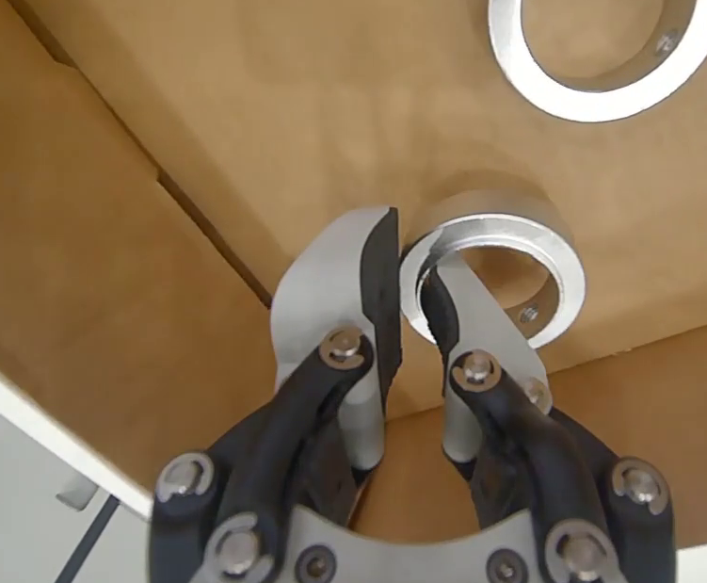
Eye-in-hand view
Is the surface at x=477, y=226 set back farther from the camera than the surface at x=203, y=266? no
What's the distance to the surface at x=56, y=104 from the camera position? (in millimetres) 125
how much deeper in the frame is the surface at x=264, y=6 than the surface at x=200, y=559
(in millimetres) 44
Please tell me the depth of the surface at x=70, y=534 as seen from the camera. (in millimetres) 512
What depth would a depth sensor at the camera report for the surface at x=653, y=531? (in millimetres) 65
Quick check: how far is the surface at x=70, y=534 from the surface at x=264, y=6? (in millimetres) 586
